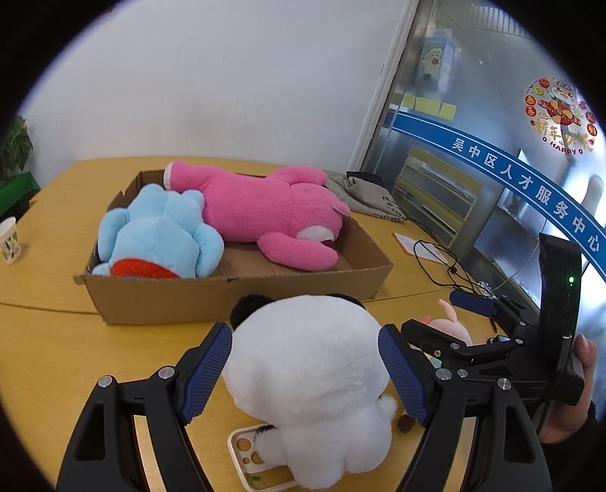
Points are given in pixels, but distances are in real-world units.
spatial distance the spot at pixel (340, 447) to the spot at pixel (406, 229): 775mm.
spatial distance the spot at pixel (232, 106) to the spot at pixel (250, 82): 123mm.
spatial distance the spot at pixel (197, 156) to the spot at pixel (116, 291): 815mm.
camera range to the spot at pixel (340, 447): 134mm.
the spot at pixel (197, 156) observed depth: 815mm.
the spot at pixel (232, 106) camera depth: 736mm.
